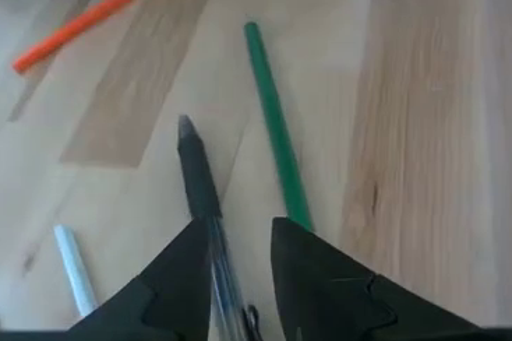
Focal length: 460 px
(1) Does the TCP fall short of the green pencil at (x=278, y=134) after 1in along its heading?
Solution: Yes.
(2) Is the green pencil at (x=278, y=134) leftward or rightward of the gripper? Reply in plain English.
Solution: To bring the tool in line with the green pencil at (x=278, y=134), nudge it right.
